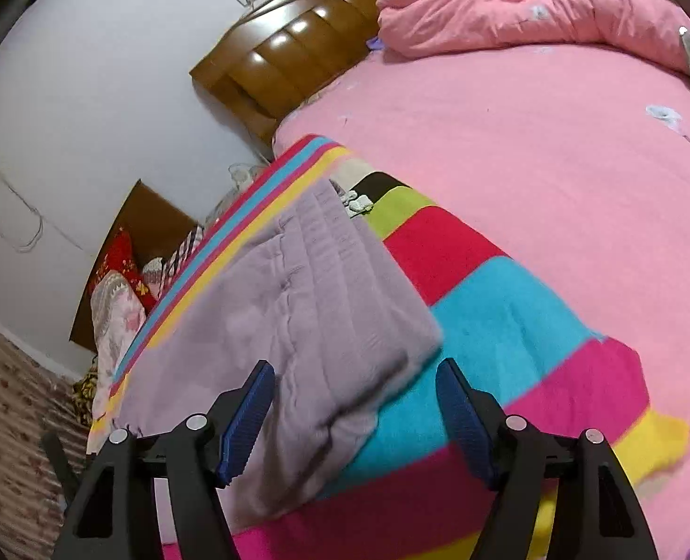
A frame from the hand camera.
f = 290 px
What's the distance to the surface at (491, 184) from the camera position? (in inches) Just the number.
11.0
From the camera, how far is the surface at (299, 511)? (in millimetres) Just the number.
119
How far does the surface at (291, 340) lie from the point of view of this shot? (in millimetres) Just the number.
144
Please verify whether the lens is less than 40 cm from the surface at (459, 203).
Yes
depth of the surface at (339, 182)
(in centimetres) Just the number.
28.4
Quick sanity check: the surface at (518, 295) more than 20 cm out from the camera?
No
